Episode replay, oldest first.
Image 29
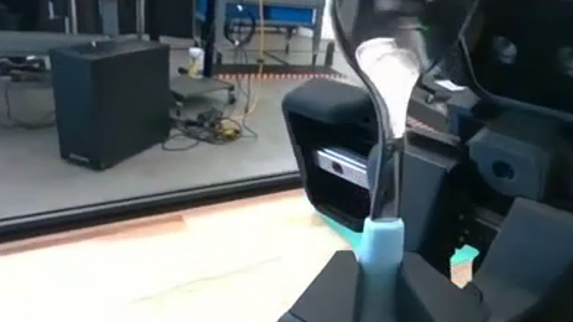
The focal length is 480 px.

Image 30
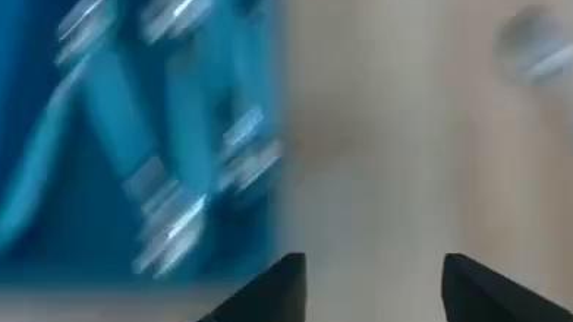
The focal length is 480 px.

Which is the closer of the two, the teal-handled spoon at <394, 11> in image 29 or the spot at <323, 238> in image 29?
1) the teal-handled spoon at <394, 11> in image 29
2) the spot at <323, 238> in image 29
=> 1)
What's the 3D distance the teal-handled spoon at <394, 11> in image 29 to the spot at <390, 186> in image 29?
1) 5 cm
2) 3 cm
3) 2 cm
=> 2)
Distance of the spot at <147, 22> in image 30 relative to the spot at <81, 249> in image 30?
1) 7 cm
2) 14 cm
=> 2)
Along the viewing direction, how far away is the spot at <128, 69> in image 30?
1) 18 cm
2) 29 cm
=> 2)
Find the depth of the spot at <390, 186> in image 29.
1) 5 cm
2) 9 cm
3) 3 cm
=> 2)
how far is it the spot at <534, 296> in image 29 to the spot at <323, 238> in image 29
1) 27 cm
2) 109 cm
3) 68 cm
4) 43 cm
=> 4)
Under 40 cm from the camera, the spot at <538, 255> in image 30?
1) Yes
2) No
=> 1)
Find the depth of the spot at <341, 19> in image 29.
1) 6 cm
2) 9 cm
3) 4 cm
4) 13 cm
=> 2)
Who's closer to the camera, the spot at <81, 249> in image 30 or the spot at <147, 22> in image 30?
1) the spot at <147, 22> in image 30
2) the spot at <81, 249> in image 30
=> 2)
